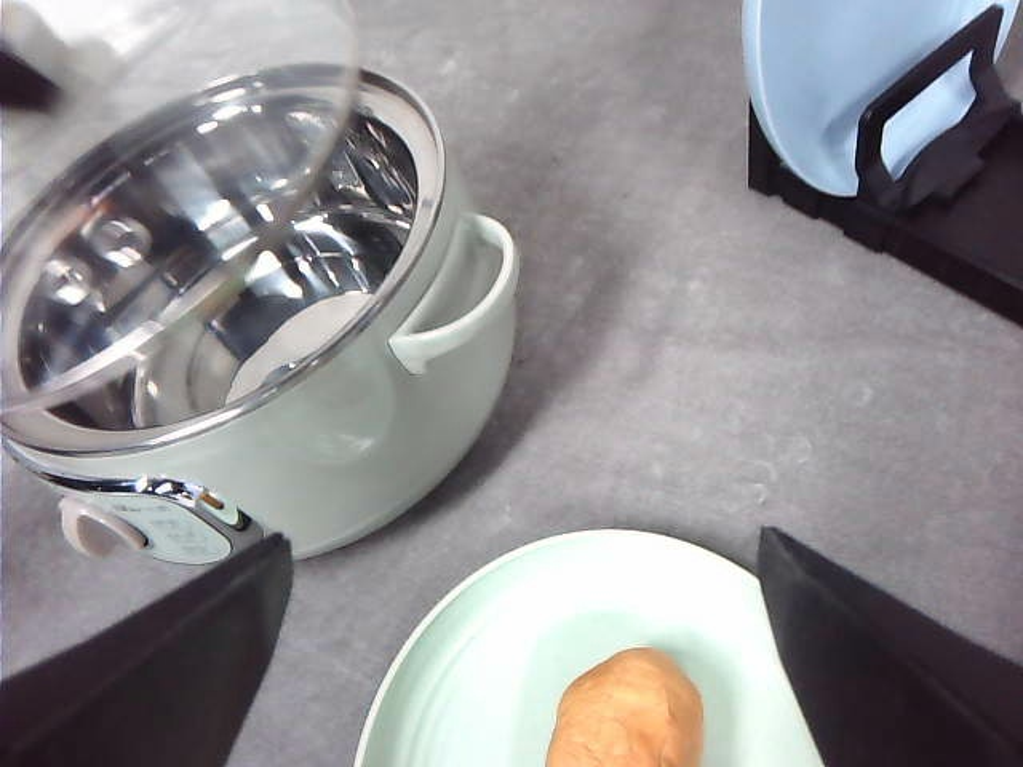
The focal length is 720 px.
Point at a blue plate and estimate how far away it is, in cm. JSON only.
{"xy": [830, 80], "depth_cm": 38.0}
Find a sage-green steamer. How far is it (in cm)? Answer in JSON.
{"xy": [370, 417], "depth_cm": 29.9}
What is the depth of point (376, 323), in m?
0.28
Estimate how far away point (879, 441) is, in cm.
34.1
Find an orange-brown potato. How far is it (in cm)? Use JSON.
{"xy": [625, 713], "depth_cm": 25.1}
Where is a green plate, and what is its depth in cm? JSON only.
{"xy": [478, 673], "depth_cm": 32.0}
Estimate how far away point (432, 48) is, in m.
0.63
